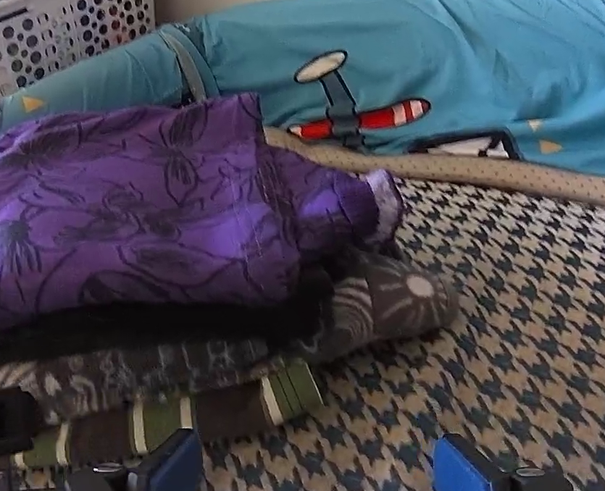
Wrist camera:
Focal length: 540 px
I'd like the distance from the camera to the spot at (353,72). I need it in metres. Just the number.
0.552
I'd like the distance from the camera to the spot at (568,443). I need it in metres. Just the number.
0.242
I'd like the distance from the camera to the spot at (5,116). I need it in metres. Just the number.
0.456
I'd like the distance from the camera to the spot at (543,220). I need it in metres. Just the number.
0.410
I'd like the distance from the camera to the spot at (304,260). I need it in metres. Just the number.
0.296
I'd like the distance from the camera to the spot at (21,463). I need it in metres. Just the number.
0.265
